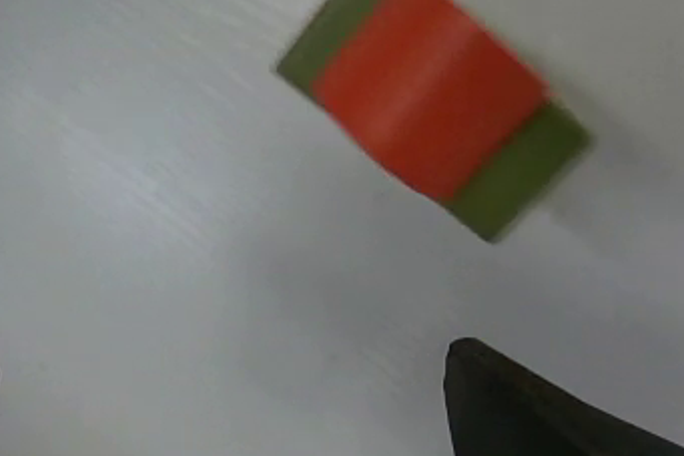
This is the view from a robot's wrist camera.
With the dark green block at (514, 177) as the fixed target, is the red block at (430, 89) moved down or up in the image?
down
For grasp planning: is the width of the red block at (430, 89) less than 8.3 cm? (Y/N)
Y
